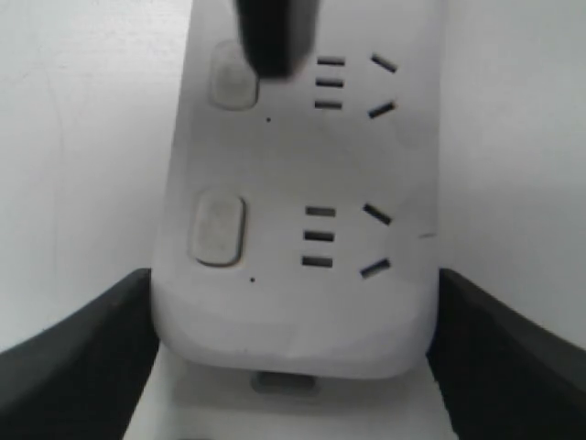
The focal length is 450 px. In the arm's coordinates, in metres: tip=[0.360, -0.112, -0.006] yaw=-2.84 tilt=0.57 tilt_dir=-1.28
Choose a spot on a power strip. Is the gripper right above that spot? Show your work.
Power strip: at (293, 312)
Going straight down, the gripper lands at: (297, 319)
Error right in the picture ≈ -0.001 m
Error up in the picture ≈ 0.003 m
Picture right, in the arm's axes = (cos(yaw), sin(yaw)) = (cos(-2.84), sin(-2.84)) = (-0.955, -0.297)
Picture up, in the arm's axes = (-sin(yaw), cos(yaw)) = (0.297, -0.955)
Move = error right × picture right + error up × picture up = -0.001 × (-0.955, -0.297) + 0.003 × (0.297, -0.955) = (0.002, -0.003) m
Target = tip + move = (0.360, -0.112) + (0.002, -0.003) = (0.362, -0.115) m
Distance to move = √(0.002² + (-0.003)²) = 0.004 m
Lined up (within 0.02 m)? 0.004 < 0.02, so yes
